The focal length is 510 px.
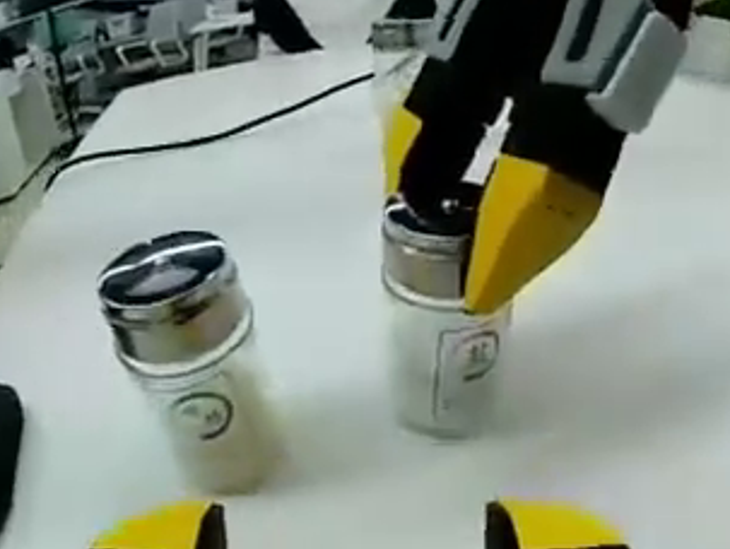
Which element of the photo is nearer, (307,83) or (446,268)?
(446,268)

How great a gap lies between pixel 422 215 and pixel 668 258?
0.213 metres

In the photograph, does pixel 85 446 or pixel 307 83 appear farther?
pixel 307 83

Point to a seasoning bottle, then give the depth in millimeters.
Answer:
[444,350], 170 millimeters

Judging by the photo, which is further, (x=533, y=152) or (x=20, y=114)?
(x=20, y=114)

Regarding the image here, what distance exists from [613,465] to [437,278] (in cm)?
10.5

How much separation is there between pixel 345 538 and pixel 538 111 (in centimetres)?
14.8

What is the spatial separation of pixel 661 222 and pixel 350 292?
0.766 feet

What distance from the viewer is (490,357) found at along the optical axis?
17.6cm

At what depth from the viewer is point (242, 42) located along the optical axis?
3892mm

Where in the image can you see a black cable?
(213, 138)

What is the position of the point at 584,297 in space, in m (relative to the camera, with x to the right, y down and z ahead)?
(0.120, 0.012, 0.260)

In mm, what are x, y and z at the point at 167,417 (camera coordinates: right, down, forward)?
(-65, 47, 153)

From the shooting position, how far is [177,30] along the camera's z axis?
382.1 cm

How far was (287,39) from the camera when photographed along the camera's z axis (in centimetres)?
120.9

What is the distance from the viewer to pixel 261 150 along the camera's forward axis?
50.4 centimetres

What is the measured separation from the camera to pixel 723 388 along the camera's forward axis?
191 millimetres

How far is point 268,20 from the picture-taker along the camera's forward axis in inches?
47.22

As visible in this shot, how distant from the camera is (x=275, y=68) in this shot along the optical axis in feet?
3.078
